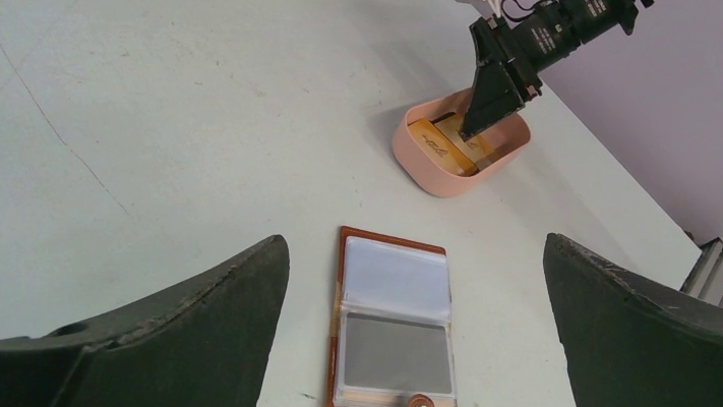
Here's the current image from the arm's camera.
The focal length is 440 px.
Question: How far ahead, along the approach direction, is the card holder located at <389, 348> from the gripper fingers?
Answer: About 0.037 m

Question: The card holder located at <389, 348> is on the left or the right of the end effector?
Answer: Left

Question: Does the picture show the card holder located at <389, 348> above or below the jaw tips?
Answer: Below

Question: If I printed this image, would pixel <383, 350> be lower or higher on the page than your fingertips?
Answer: Lower

